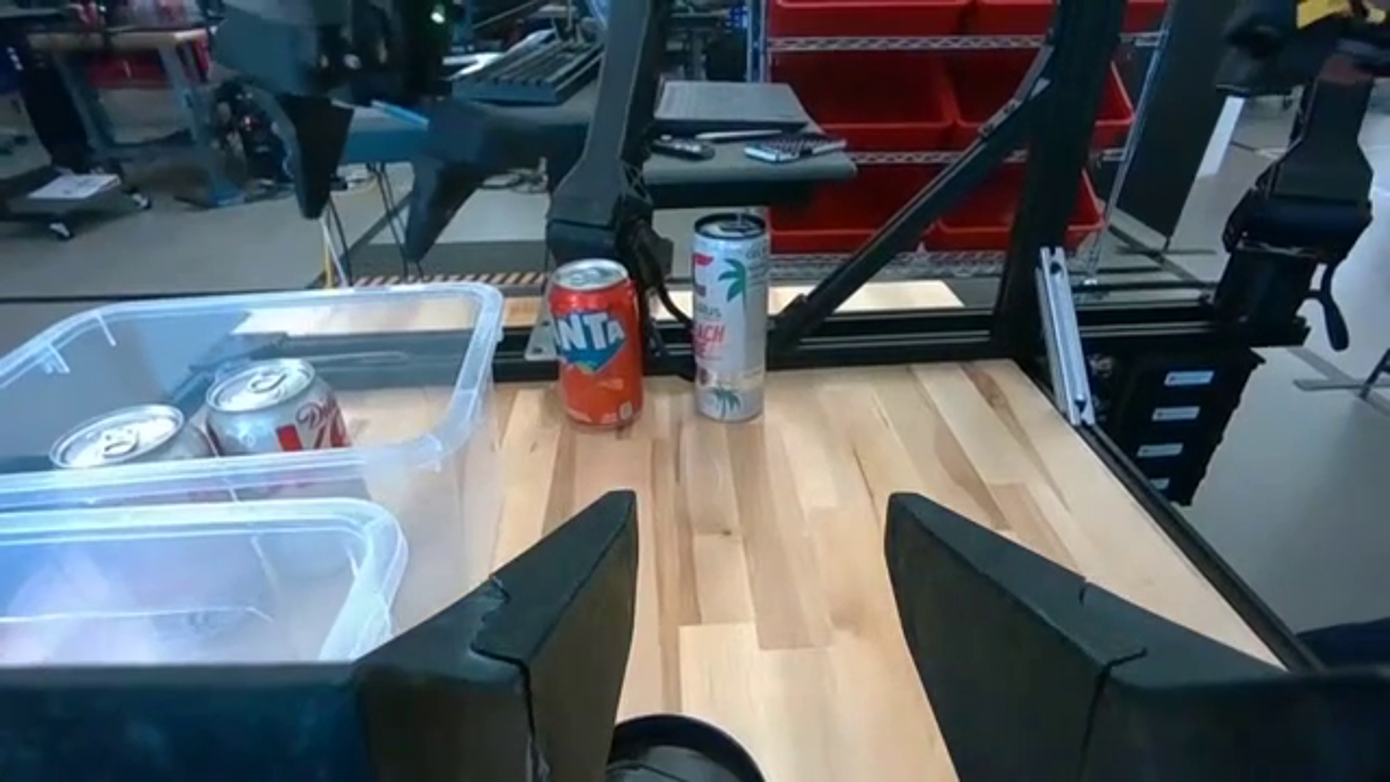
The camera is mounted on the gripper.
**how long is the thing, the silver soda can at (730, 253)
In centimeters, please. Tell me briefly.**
Around 15.9 cm, longest side.

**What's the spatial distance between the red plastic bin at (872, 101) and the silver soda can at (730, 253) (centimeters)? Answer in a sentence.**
My estimate is 217.6 cm.

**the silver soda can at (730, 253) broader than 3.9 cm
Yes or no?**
yes

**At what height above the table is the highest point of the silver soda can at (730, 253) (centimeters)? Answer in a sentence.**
Its top is 15.0 cm up.

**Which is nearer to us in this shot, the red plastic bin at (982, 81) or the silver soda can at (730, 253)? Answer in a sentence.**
The closer one is the silver soda can.

